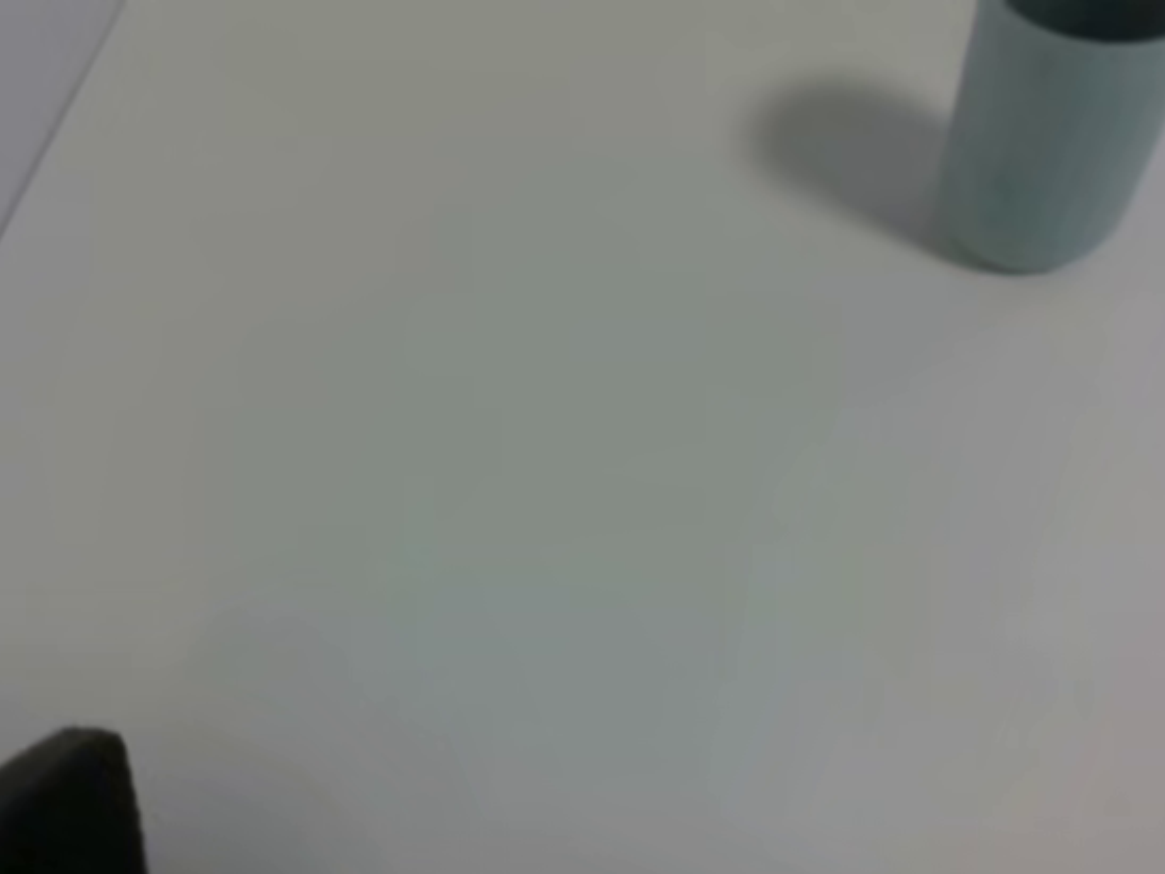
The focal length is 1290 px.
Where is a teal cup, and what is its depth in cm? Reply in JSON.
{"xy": [1072, 83], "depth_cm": 35.8}
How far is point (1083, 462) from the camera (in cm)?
38.4
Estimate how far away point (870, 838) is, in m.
0.319
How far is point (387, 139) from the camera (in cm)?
49.4
